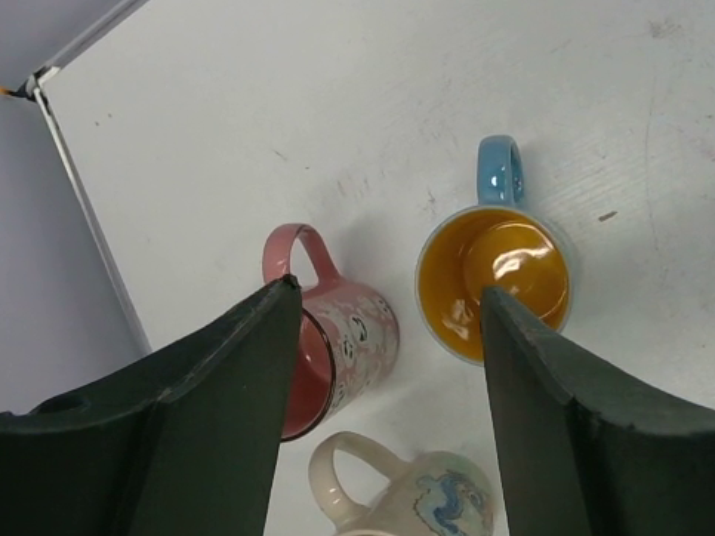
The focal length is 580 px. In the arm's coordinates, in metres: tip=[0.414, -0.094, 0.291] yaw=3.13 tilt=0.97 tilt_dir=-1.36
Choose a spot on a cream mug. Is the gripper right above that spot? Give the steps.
Cream mug: pixel (427, 526)
Spot straight below the gripper: (522, 271)
Error right in the image ≈ -0.037 m
Error up in the image ≈ -0.136 m
Image right, in the arm's axes = (cos(yaw), sin(yaw)) = (cos(3.13), sin(3.13)) = (-1.000, 0.012)
Image up, in the arm's axes = (-sin(yaw), cos(yaw)) = (-0.012, -1.000)
Move = error right × image right + error up × image up = -0.037 × (-1.000, 0.012) + (-0.136) × (-0.012, -1.000) = (0.039, 0.136) m
Goal = tip + move = (0.414, -0.094) + (0.039, 0.136) = (0.453, 0.042) m
Length of the move = √(0.039² + 0.136²) = 0.141 m
Lined up (within 0.02 m)? 0.141 ≥ 0.02, so no
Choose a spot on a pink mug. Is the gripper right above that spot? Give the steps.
Pink mug: pixel (347, 351)
Spot straight below the gripper: (522, 271)
Error right in the image ≈ -0.091 m
Error up in the image ≈ -0.047 m
Image right, in the arm's axes = (cos(yaw), sin(yaw)) = (cos(3.13), sin(3.13)) = (-1.000, 0.012)
Image up, in the arm's axes = (-sin(yaw), cos(yaw)) = (-0.012, -1.000)
Move = error right × image right + error up × image up = -0.091 × (-1.000, 0.012) + (-0.047) × (-0.012, -1.000) = (0.092, 0.046) m
Goal = tip + move = (0.414, -0.094) + (0.092, 0.046) = (0.506, -0.048) m
Length of the move = √(0.092² + 0.046²) = 0.103 m
Lined up (within 0.02 m)? 0.103 ≥ 0.02, so no
